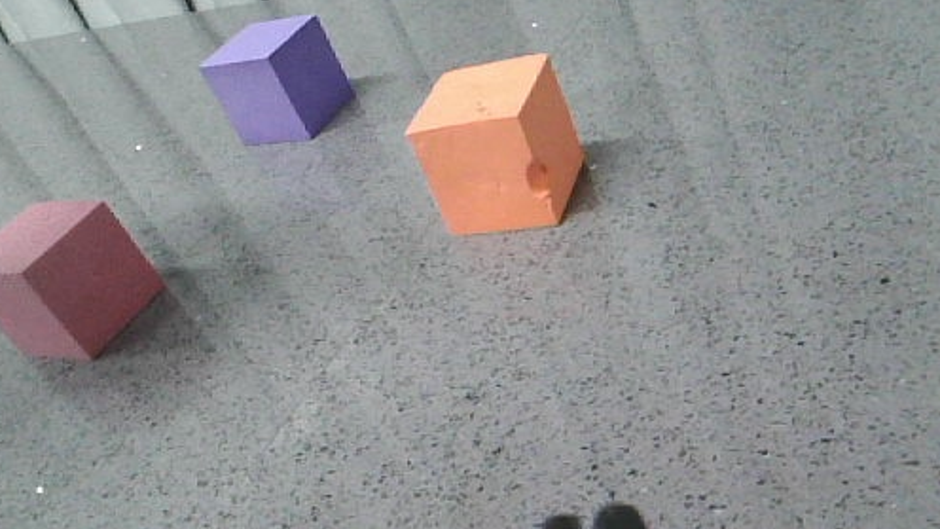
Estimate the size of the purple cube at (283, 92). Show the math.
True span ~ 8.8 cm
Opposite edges: (249, 25), (306, 138)
Apparent span = sqrt((306 - 249)**2 + (138 - 25)**2) = 127 px
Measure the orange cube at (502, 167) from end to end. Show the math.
True span ~ 8.5 cm
Opposite edges: (469, 67), (523, 229)
Apparent span = sqrt((523 - 469)**2 + (229 - 67)**2) = 171 px
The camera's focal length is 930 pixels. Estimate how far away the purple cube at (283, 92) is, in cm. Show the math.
Depth = focal length * true span / apparent span = 930 * 8.8 / 127 = 64.4 cm
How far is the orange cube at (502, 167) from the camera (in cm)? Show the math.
Depth = focal length * true span / apparent span = 930 * 8.5 / 171 = 46.2 cm
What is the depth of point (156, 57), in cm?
84.7
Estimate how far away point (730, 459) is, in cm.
31.6
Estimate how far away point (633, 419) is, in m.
0.34
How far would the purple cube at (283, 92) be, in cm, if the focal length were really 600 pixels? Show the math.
Depth = focal length * true span / apparent span = 600 * 8.8 / 127 = 41.6 cm
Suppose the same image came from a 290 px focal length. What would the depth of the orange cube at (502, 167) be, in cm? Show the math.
Depth = focal length * true span / apparent span = 290 * 8.5 / 171 = 14.4 cm
